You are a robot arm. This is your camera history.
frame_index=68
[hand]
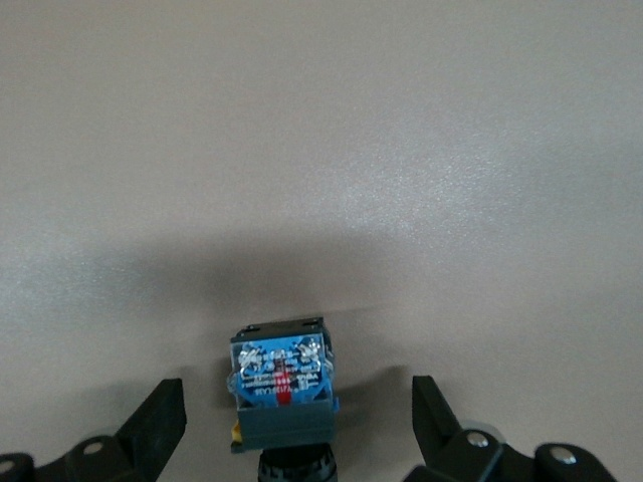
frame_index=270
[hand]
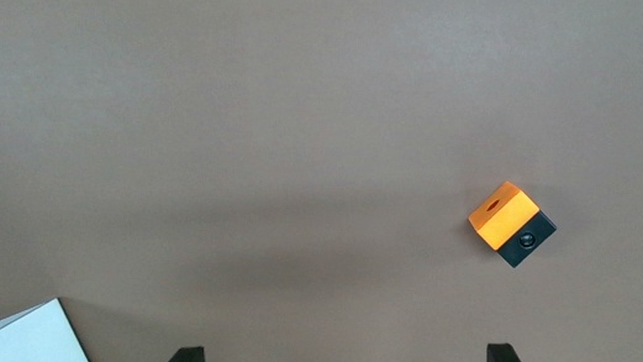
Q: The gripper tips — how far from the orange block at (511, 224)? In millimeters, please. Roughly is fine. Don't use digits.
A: four hundred thirty millimetres
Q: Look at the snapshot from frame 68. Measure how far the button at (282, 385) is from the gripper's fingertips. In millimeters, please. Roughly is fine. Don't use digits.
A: thirty-one millimetres
